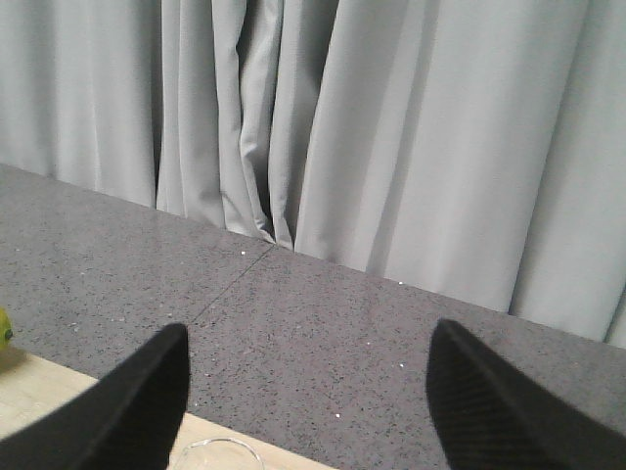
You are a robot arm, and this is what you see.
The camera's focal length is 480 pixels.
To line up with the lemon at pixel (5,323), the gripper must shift left.
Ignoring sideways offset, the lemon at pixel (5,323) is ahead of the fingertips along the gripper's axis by 221 millimetres.
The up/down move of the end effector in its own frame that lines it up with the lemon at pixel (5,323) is 127 millimetres down.
